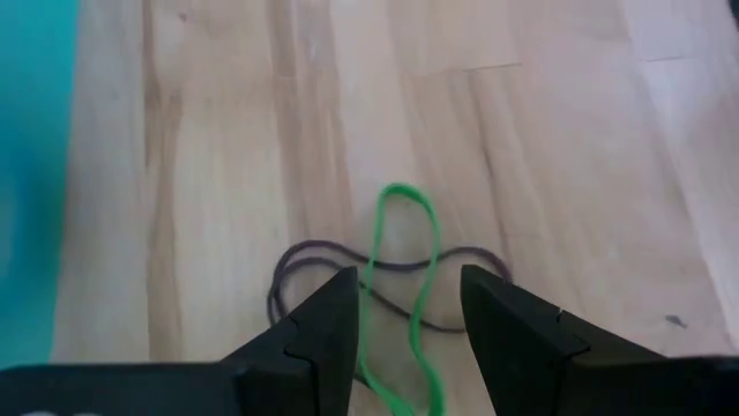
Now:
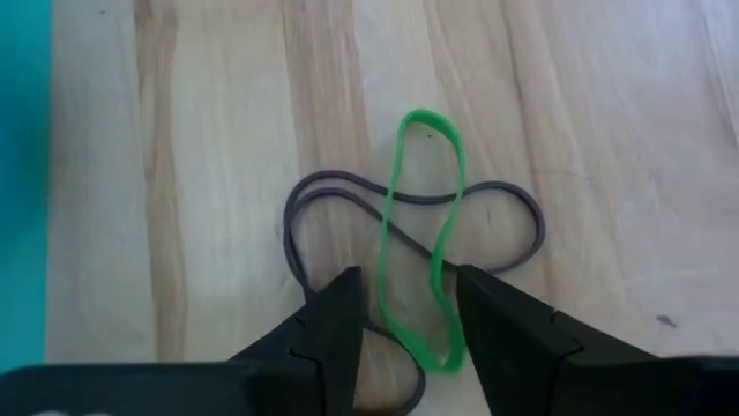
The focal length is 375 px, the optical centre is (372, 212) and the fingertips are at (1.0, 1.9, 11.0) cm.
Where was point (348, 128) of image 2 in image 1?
[333, 200]
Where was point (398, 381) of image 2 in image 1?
out of view
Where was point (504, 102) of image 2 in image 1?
[474, 173]
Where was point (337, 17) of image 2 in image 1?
[325, 98]
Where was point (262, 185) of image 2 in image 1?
[254, 250]
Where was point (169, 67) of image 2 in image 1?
[173, 144]
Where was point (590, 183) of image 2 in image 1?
[555, 244]
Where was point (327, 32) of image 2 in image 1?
[315, 111]
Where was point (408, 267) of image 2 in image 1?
[386, 331]
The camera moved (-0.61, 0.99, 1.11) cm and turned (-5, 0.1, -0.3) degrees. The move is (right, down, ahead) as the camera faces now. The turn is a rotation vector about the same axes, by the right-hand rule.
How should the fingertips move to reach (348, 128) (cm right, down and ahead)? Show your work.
Match in image 1: (333, 200)
Lens distortion: small
Without the rotation = (333, 200) rotated by (5, -0.1, 0.3) degrees = (332, 167)
Shift in y = 167 - 128 = 39 px
Pixels from centre = 167 - 212 = -45 px
Depth = (focal length * move down - pixels from centre * move ahead) / shift = (375 * 0.99 - (-45) * 1.11) / 39 = (371.25 - (-49.95)) / 39 = 421.2 / 39 = 10.8 cm
Right of the camera = (x - centre x) * depth / focal length = (348 - 372) * 10.8 / 375 = -0.7 cm
Down from the camera = (y - centre y) * depth / focal length = (128 - 212) * 10.8 / 375 = -2.4 cm
Offset = (right, down, depth) - fingertips = (-0.7, -2.4, 10.8) - (1.0, 1.9, 11.0) = (-1.7, -4.3, -0.2) cm
Between the fingers? no
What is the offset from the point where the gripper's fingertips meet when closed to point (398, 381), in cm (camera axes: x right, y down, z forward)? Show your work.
Match in image 1: out of view, so can't triangulate
Estimated depth ~ 10.7 cm
Right of the camera = (x - centre x) * depth / focal length = (398 - 372) * 10.7 / 375 = 0.7 cm
Down from the camera = (y - centre y) * depth / focal length = (381 - 212) * 10.7 / 375 = 4.8 cm
Offset = (right, down, depth) - fingertips = (0.7, 4.8, 10.7) - (1.0, 1.9, 11.0) = (-0.3, 2.9, -0.3) cm
Between the fingers? no
